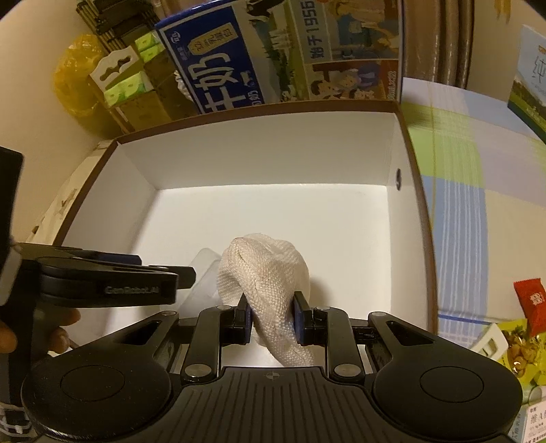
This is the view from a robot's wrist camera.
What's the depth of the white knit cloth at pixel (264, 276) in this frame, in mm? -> 116 mm
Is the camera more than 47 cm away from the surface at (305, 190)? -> nope
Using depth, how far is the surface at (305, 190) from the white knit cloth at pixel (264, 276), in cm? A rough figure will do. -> 20 cm
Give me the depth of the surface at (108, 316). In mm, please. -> 276 mm
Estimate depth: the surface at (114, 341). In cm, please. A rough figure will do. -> 6 cm
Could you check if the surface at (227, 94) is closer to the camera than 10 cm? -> nope
